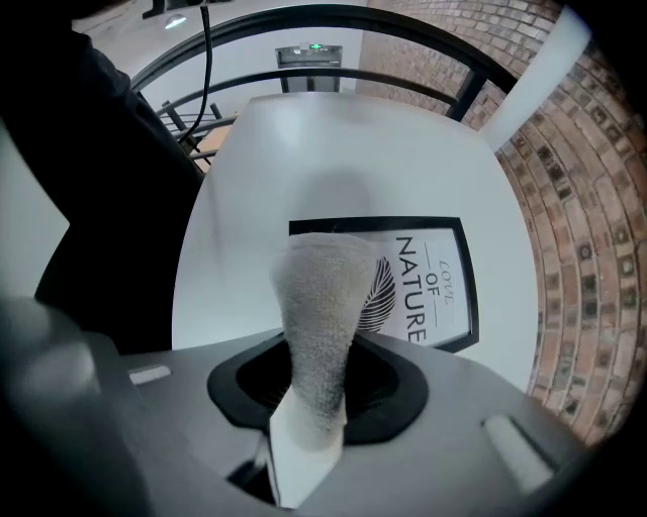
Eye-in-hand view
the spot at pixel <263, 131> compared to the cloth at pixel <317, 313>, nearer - The cloth at pixel <317, 313>
